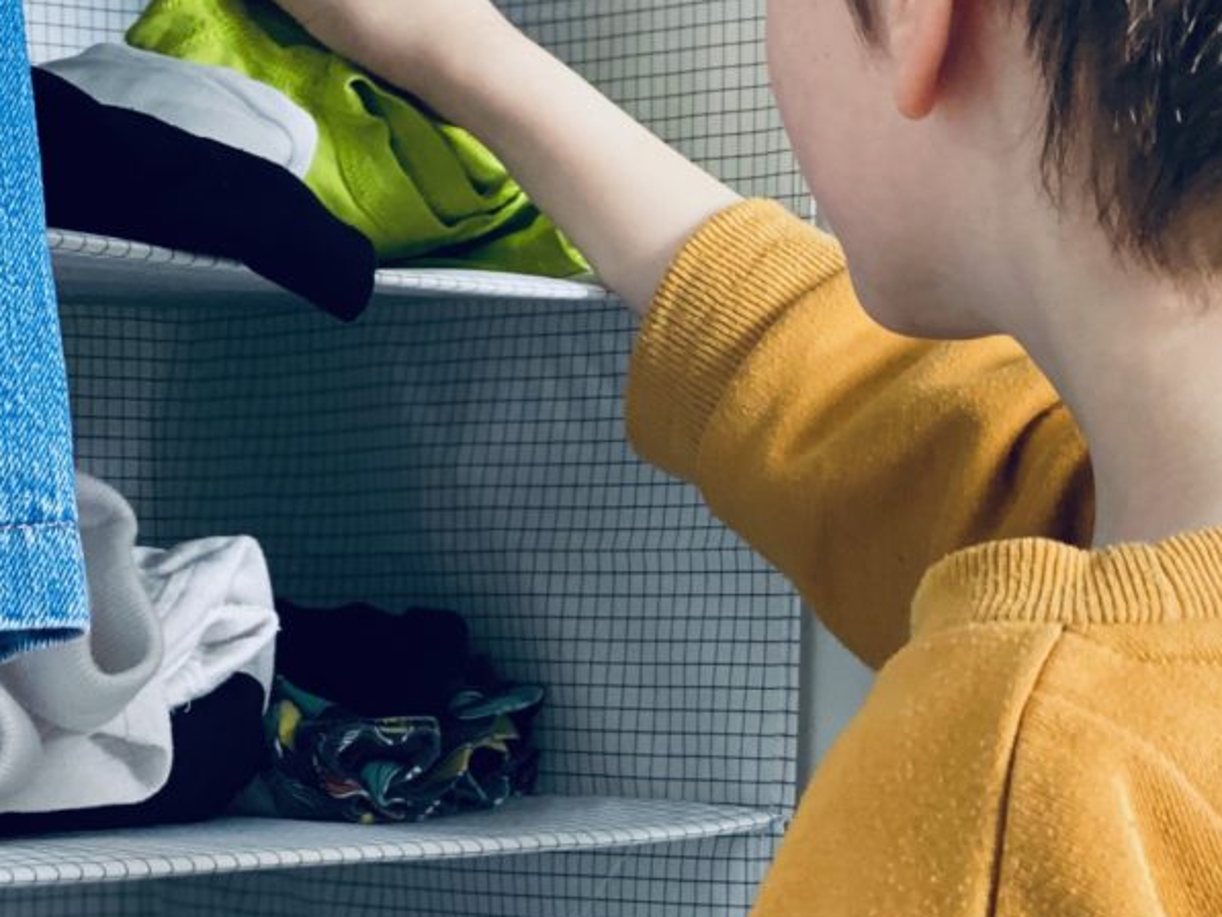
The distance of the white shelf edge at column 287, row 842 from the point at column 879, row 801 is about 37 cm.
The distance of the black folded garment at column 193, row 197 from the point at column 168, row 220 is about 1 cm.
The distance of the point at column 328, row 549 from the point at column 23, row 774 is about 32 cm.
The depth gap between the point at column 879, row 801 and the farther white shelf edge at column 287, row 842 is 32 cm.
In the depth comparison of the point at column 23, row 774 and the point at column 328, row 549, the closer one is the point at column 23, row 774.
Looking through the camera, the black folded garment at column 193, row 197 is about 136 cm away.
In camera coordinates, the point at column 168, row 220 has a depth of 136 cm.
